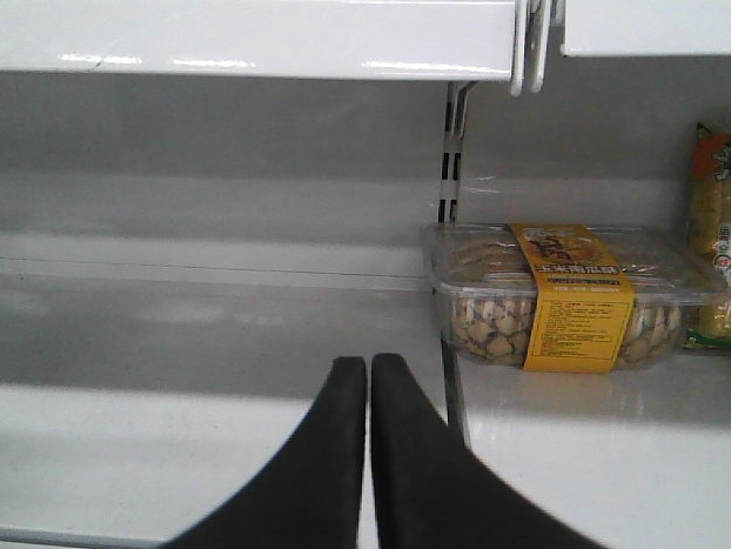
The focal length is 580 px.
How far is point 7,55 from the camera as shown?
0.220 meters

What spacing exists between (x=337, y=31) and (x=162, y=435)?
1.112ft

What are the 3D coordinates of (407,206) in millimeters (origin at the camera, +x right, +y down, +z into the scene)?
(44, -72, 606)

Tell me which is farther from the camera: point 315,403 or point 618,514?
point 618,514

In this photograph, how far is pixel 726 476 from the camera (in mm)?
404

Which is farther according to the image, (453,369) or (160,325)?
(160,325)

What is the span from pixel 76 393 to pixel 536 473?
1.199ft

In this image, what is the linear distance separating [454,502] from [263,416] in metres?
0.405

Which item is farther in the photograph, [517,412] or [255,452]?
[517,412]

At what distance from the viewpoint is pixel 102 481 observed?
15.64 inches

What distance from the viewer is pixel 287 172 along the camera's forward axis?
1.965ft

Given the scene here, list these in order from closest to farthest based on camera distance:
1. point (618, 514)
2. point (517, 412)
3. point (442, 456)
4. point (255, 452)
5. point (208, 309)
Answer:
point (442, 456) → point (618, 514) → point (255, 452) → point (517, 412) → point (208, 309)

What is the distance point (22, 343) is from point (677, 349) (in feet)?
1.956

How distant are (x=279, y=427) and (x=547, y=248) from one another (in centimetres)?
27.5

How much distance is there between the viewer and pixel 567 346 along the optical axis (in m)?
0.482

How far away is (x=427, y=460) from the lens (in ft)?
0.257

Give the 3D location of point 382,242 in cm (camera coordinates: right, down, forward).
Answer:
(1.8, -3.4, 62.4)

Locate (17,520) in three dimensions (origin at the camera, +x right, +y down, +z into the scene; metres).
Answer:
(-0.219, 0.154, 0.369)

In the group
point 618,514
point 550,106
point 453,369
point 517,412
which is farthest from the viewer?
point 550,106

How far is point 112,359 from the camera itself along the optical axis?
1.730ft

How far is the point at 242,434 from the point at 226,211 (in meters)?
0.269

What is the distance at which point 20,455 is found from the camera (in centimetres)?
41.9

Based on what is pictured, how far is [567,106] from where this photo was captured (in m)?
0.551
